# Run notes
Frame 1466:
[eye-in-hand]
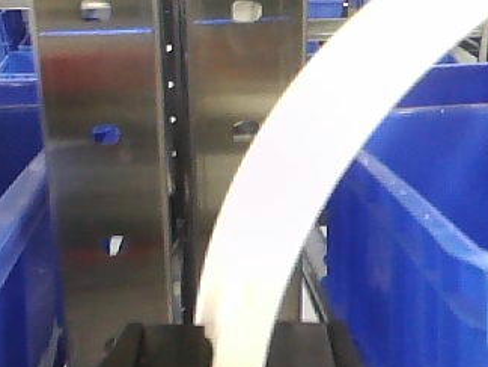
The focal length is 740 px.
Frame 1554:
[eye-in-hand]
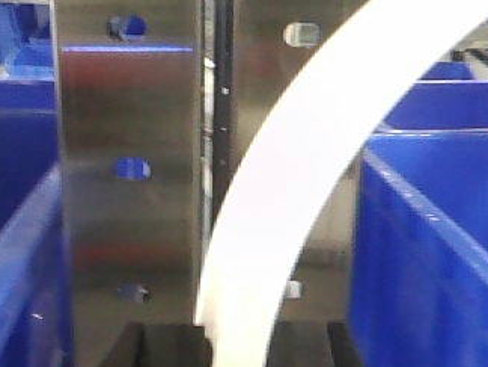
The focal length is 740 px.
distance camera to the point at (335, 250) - 13.4 inches
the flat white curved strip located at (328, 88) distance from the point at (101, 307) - 7.8 inches
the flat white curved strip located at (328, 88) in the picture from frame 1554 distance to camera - 4.2 inches
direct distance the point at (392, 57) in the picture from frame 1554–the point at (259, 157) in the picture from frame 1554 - 0.9 inches
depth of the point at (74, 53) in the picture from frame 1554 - 9.4 inches
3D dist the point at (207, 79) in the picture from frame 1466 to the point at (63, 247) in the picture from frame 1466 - 3.6 inches
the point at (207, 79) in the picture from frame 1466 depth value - 11.9 inches
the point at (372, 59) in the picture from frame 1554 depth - 4.2 inches
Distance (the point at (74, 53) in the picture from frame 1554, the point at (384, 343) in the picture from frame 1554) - 13.7 inches
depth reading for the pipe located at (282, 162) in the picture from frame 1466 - 4.4 inches
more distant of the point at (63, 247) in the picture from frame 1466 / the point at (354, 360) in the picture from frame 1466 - the point at (63, 247) in the picture from frame 1466
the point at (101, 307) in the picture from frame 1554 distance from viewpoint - 11.2 inches
